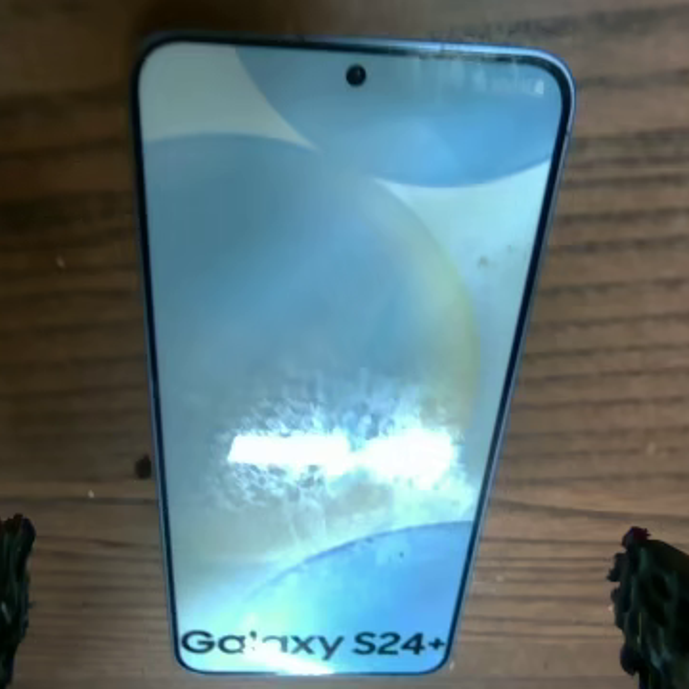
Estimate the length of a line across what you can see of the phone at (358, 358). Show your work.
Real size ≈ 7.4 cm
Edge pixels: (148, 352), (515, 363)
Size in pixels = √((515 - 148)² + (363 - 352)²) = 367 px
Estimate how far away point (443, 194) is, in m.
0.11
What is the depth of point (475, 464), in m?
0.14
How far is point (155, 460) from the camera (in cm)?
14.4
